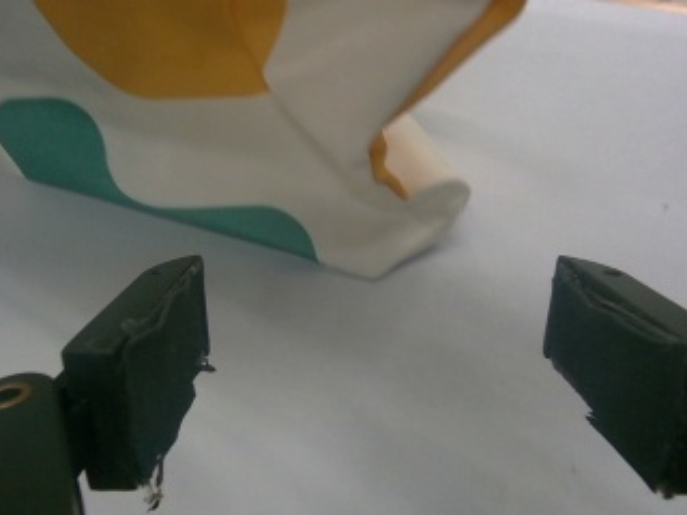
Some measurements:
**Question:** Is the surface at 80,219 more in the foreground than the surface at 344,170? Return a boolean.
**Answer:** False

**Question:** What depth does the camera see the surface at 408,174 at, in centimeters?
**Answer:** 17.6

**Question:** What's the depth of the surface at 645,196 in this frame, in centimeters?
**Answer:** 21.7

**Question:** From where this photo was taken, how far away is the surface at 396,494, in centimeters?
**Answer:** 14.5

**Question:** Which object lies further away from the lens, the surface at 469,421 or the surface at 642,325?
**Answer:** surface at 469,421

